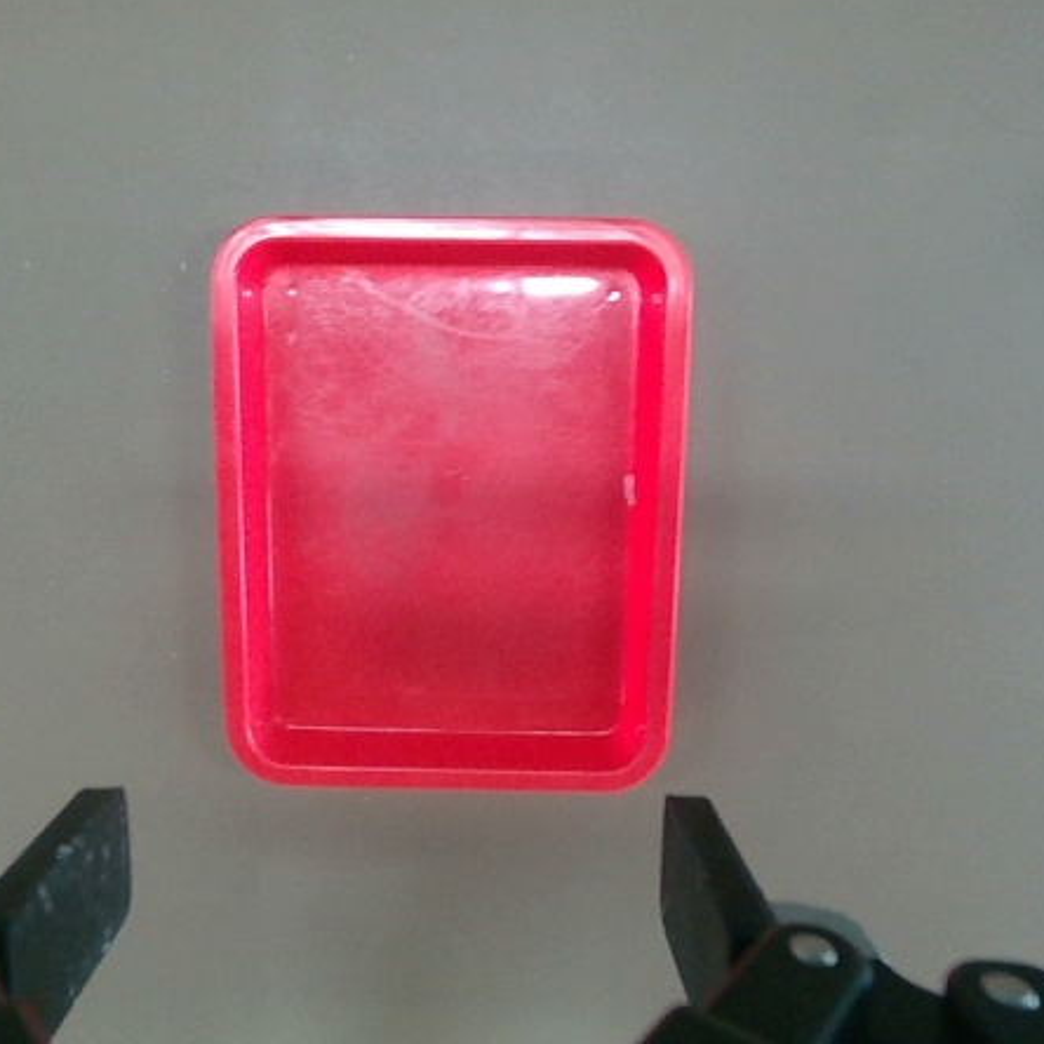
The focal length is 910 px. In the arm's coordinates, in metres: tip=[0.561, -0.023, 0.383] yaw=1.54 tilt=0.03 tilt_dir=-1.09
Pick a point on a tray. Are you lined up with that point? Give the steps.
Tray: pixel (447, 504)
Where the gripper would land: (459, 497)
Offset right in the picture: about -0.007 m
Offset up in the picture: about -0.004 m
Picture right, in the arm's axes = (cos(yaw), sin(yaw)) = (cos(1.54), sin(1.54)) = (0.031, 1.000)
Picture up, in the arm's axes = (-sin(yaw), cos(yaw)) = (-1.000, 0.031)
Move = offset right * picture right + offset up * picture up = -0.007 * (0.031, 1.000) + (-0.004) * (-1.000, 0.031) = (0.004, -0.007) m
Goal = tip + move = (0.561, -0.023) + (0.004, -0.007) = (0.565, -0.030) m
Length of the move = sqrt(0.004^2 + (-0.007)^2) = 0.008 m
Lined up (within 0.02 m)? 0.008 < 0.02, so yes
